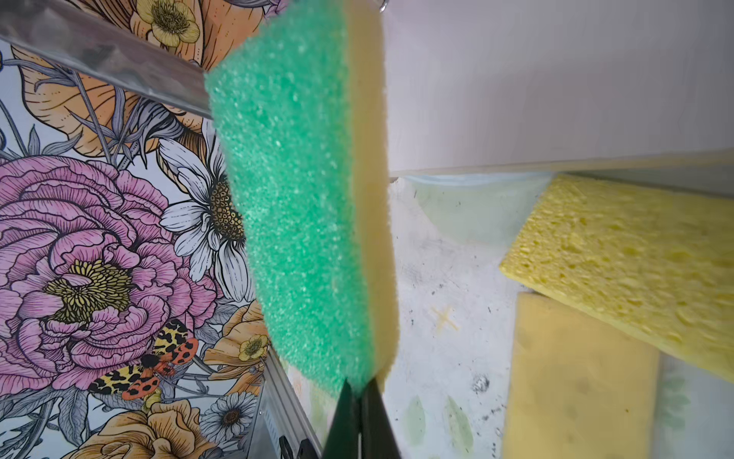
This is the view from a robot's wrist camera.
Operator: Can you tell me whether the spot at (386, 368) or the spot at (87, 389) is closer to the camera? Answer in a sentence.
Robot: It looks like the spot at (386, 368) is nearer.
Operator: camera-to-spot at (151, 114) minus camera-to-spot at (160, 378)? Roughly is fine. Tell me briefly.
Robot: -11 centimeters.
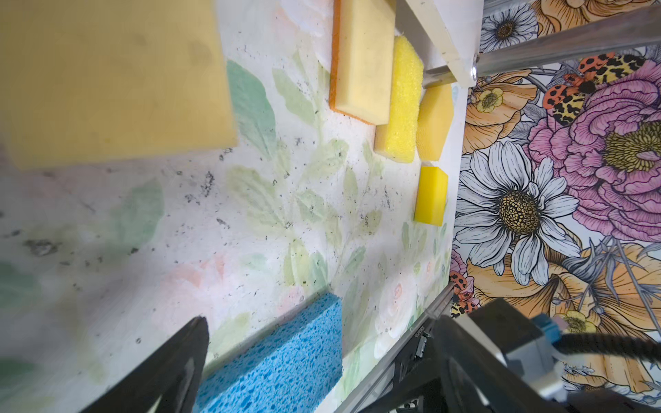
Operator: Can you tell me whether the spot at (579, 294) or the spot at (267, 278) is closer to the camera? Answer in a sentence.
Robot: It looks like the spot at (267, 278) is nearer.
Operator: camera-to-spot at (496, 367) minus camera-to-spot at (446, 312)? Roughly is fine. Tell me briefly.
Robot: -54 centimeters.
